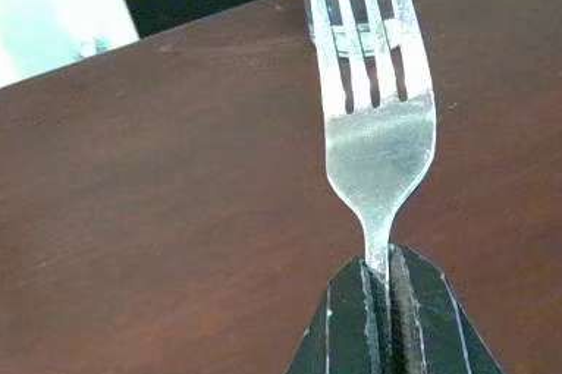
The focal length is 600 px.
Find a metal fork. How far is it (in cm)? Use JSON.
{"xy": [380, 145], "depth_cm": 13.1}
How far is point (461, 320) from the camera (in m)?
0.085
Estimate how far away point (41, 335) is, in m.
0.273
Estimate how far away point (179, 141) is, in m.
0.368
